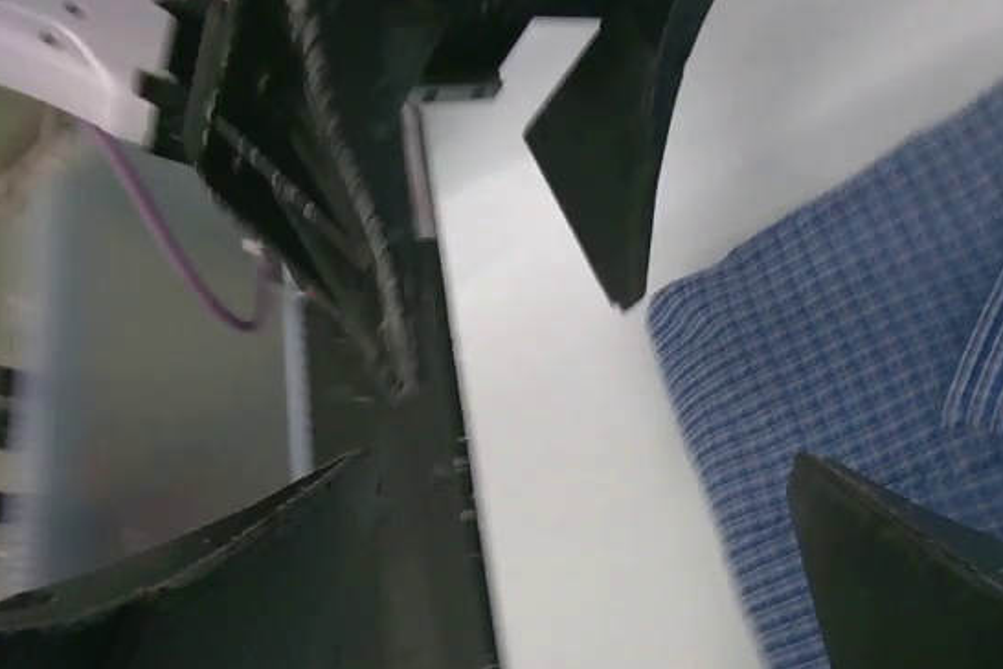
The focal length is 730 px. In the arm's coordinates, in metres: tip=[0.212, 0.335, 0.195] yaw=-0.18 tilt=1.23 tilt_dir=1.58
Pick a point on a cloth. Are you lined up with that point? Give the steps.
Cloth: at (820, 342)
Where the gripper would land if it went straight down: (774, 524)
Error right in the image ≈ 0.026 m
Error up in the image ≈ 0.069 m
Image right, in the arm's axes = (cos(yaw), sin(yaw)) = (cos(-0.18), sin(-0.18)) = (0.984, -0.179)
Image up, in the arm's axes = (-sin(yaw), cos(yaw)) = (0.179, 0.984)
Move = error right × image right + error up × image up = 0.026 × (0.984, -0.179) + 0.069 × (0.179, 0.984) = (0.038, 0.063) m
Target = tip + move = (0.212, 0.335) + (0.038, 0.063) = (0.250, 0.398) m
Distance to move = √(0.038² + 0.063²) = 0.074 m
Lined up (within 0.02 m)? 0.074 ≥ 0.02, so no
